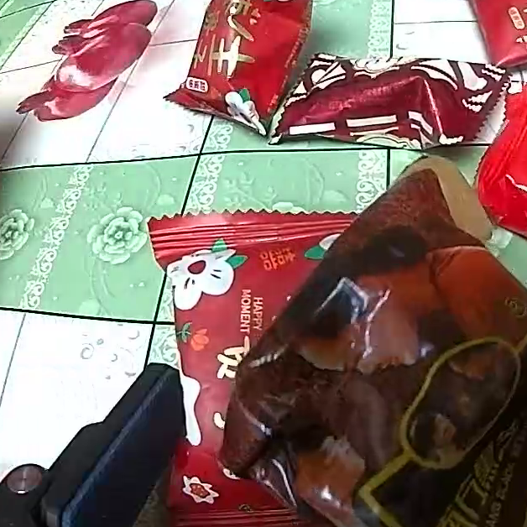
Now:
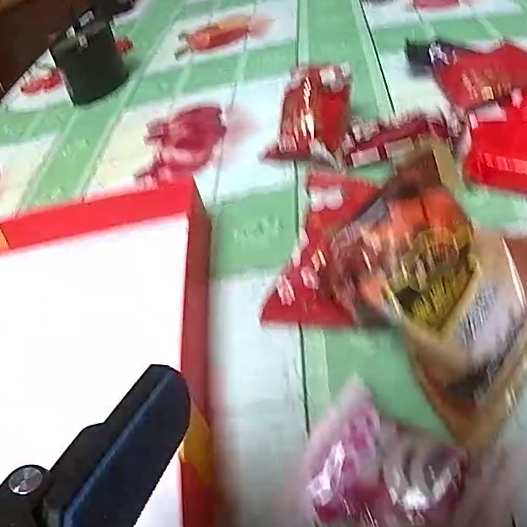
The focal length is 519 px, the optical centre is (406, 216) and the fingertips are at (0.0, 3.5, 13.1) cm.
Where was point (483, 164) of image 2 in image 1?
[513, 185]
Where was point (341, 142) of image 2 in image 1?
[285, 92]
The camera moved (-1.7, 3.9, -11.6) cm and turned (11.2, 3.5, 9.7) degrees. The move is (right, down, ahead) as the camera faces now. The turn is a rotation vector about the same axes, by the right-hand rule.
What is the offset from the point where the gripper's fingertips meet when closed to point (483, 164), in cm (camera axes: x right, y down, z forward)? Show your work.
Match in image 1: (513, 185)
Lens distortion: small
Corrected for the turn = (513, 185) rotated by (-11.2, -3.5, -9.7) degrees = (483, 271)
Parallax in y = 271 − 164 = 107 px
Pixels from centre = 271 − 216 = 55 px
Depth = (focal length × move down − pixels from centre × move ahead) ÷ parallax = (519 × 3.9 − 55 × (-11.6)) ÷ 107 = (2024.1 − (-638)) ÷ 107 = 2662.1 ÷ 107 = 24.9 cm
Right of the camera = (x − centre x) × depth ÷ focal length = (483 − 406) × 24.9 ÷ 519 = 3.7 cm
Down from the camera = (y − centre y) × depth ÷ focal length = (164 − 216) × 24.9 ÷ 519 = -2.5 cm
Offset = (right, down, depth) − fingertips = (3.7, -2.5, 24.9) − (0.0, 3.5, 13.1) = (3.7, -6.0, 11.8) cm
Between the fingers? no
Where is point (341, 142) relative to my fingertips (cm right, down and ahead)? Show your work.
Match in image 1: (285, 92)
Lens distortion: small
Corrected for the turn = (285, 92) rotated by (-11.2, -3.5, -9.7) degrees = (244, 219)
Parallax in x = 244 − 341 = -97 px
Pixels from centre = 244 − 406 = -162 px
Depth = (focal length × move right − pixels from centre × move ahead) ÷ parallax = (519 × (-1.7) − (-162) × (-11.6)) ÷ (-97) = (-882.3 − 1879.2) ÷ (-97) = -2761.5 ÷ (-97) = 28.5 cm
Right of the camera = (x − centre x) × depth ÷ focal length = (341 − 406) × 28.5 ÷ 519 = -3.6 cm
Down from the camera = (y − centre y) × depth ÷ focal length = (142 − 216) × 28.5 ÷ 519 = -4.1 cm
Offset = (right, down, depth) − fingertips = (-3.6, -4.1, 28.5) − (0.0, 3.5, 13.1) = (-3.6, -7.6, 15.4) cm
Between the fingers? no
